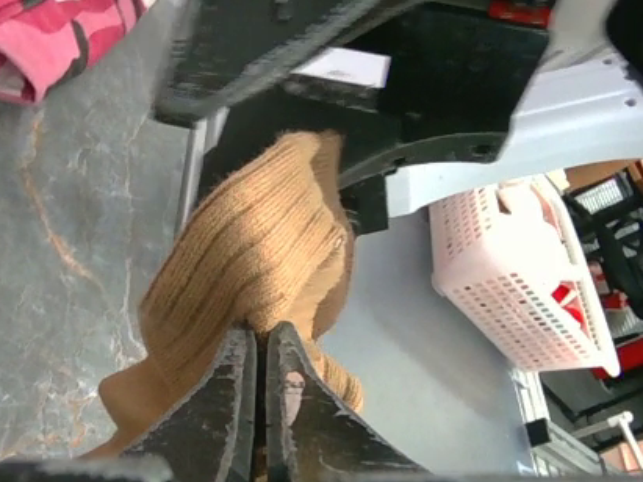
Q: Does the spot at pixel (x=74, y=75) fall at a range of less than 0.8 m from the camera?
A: Yes.
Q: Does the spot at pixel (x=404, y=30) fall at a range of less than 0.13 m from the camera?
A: No.
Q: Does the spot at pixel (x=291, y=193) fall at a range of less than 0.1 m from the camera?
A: No.
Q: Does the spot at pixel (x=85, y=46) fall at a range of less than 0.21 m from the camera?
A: No.
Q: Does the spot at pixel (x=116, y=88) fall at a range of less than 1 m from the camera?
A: Yes.
